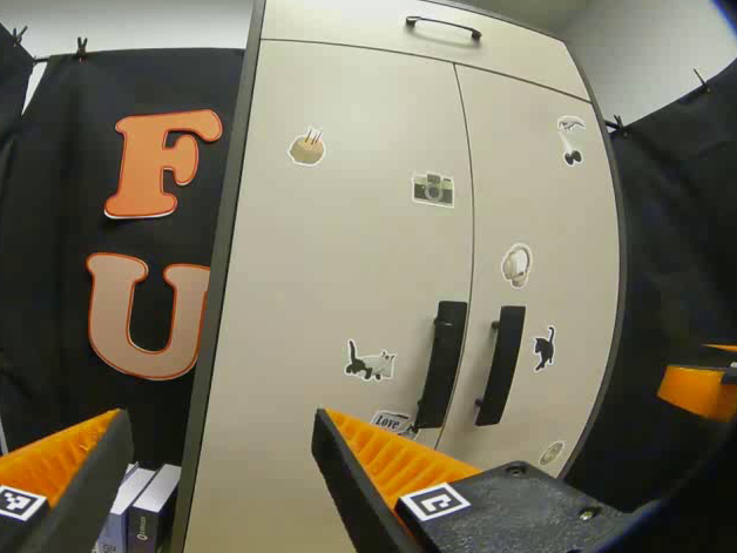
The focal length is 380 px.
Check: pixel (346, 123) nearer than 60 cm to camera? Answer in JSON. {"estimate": true}
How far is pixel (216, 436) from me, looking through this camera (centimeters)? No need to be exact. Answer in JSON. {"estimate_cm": 33}
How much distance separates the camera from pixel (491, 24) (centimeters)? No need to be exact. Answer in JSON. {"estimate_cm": 45}
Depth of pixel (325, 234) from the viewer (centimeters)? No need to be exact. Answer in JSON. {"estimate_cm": 37}
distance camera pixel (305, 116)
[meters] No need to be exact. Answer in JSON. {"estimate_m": 0.38}
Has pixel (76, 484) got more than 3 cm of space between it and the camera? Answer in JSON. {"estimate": true}
